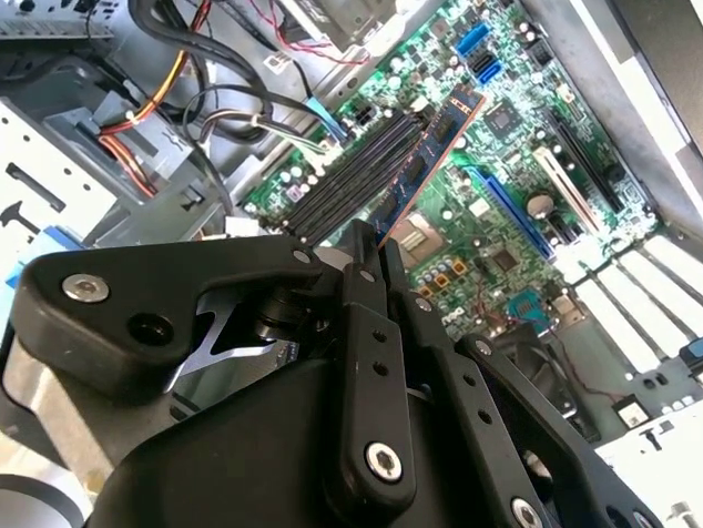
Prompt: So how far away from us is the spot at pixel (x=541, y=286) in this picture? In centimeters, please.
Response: 38.4 cm.

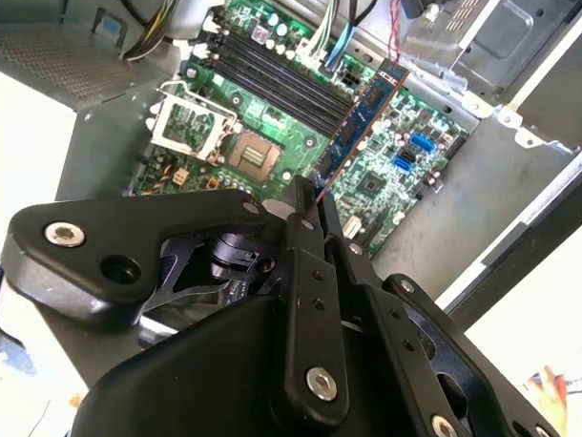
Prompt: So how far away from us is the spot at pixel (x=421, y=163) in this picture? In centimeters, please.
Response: 34.8 cm.

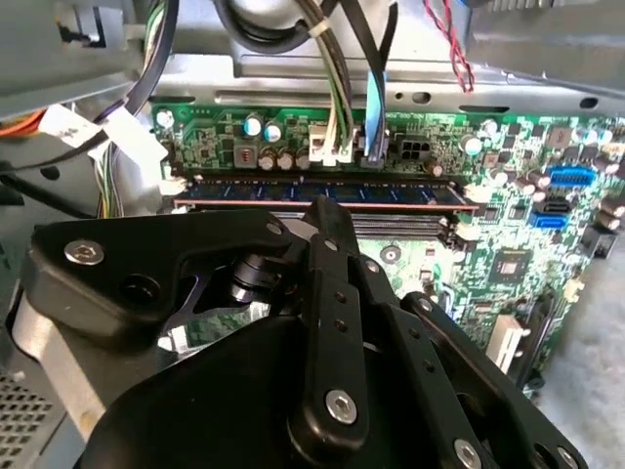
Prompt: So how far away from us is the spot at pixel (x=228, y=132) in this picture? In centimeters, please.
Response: 18.9 cm.

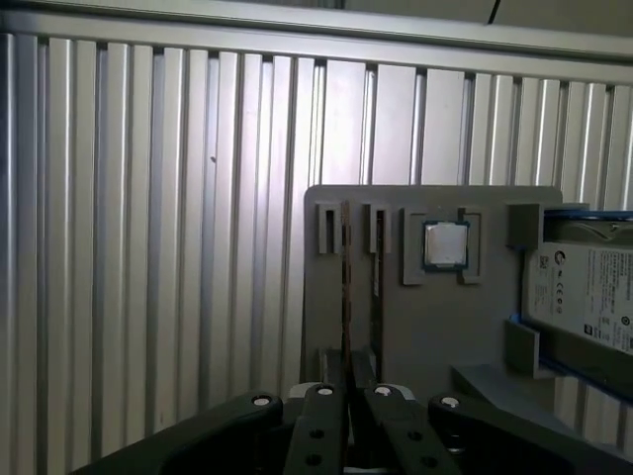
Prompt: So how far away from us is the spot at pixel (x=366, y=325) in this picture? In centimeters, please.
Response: 30.1 cm.

